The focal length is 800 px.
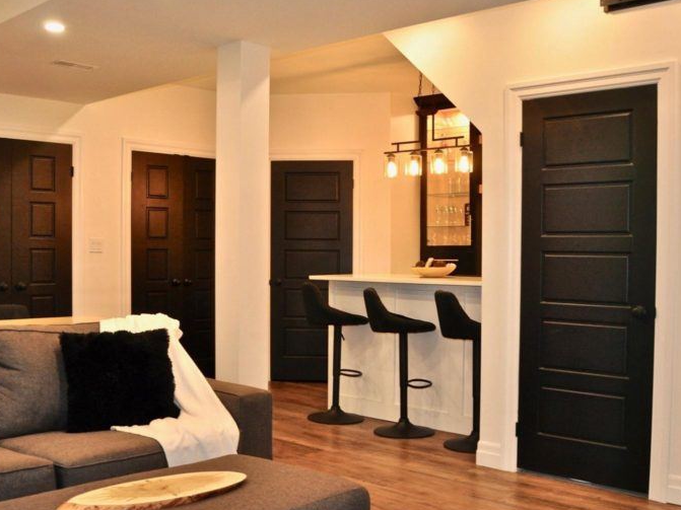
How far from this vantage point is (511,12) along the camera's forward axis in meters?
4.65

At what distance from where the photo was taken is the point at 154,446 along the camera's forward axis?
3.25 meters

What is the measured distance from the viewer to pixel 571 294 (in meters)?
4.38

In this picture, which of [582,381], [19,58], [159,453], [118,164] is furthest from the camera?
[118,164]

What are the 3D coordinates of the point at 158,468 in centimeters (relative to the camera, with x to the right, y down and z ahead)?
(-73, 86, 319)

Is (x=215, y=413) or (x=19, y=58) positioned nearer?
(x=215, y=413)

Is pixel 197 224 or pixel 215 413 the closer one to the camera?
pixel 215 413

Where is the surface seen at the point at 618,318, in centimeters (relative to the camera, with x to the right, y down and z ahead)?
(146, 34, 421)

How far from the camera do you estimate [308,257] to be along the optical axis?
7.80m

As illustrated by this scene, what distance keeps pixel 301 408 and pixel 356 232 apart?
206 cm

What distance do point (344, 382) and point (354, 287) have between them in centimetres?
75

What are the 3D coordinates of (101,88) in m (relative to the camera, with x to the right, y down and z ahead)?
(-1.88, -1.31, 6.32)

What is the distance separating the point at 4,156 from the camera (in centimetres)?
654

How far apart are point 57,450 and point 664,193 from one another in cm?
308

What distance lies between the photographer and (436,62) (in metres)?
4.98

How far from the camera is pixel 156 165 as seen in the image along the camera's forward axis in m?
7.45

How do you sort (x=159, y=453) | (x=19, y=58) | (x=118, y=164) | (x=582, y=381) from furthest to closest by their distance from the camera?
(x=118, y=164) → (x=19, y=58) → (x=582, y=381) → (x=159, y=453)

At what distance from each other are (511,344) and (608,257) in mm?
752

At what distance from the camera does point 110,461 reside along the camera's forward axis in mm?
3063

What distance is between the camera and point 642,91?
414cm

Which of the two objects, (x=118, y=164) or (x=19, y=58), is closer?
(x=19, y=58)

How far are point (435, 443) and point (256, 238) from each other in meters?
1.78

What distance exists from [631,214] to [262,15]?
2.22m
